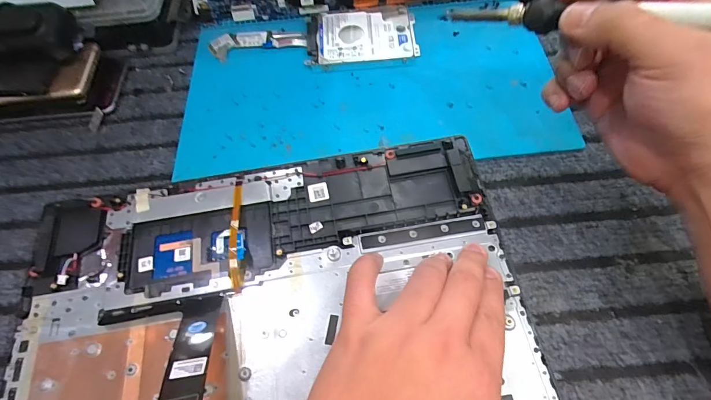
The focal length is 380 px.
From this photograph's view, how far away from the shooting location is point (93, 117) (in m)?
0.372

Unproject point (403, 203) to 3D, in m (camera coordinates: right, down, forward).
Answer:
(0.038, 0.003, 0.303)

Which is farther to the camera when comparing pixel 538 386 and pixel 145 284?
pixel 145 284

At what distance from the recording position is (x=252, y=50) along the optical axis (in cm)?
40.0

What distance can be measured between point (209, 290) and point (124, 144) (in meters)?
0.181

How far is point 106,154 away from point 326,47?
23.2cm

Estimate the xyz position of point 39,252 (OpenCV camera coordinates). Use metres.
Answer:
(-0.247, 0.041, 0.298)

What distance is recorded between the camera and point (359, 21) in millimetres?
398

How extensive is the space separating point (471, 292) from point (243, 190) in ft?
0.628

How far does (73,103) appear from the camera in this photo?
0.366m

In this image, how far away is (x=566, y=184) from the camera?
0.305 metres

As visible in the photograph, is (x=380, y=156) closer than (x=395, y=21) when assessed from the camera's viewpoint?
Yes

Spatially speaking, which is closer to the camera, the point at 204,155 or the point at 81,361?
the point at 81,361

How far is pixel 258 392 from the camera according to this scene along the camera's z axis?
0.796ft

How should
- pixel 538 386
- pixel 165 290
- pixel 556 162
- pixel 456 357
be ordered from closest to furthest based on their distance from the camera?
1. pixel 456 357
2. pixel 538 386
3. pixel 165 290
4. pixel 556 162

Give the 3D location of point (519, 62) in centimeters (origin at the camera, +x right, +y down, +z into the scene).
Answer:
(15.9, -13.3, 36.9)

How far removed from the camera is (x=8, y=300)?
0.957 feet

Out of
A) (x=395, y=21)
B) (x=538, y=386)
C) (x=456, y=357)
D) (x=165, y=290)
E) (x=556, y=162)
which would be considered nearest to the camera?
(x=456, y=357)

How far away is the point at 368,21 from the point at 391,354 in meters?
0.336

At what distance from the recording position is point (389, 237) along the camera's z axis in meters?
0.287

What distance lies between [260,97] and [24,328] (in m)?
0.258

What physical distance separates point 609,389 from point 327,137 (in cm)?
27.1

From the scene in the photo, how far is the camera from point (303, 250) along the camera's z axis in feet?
0.944
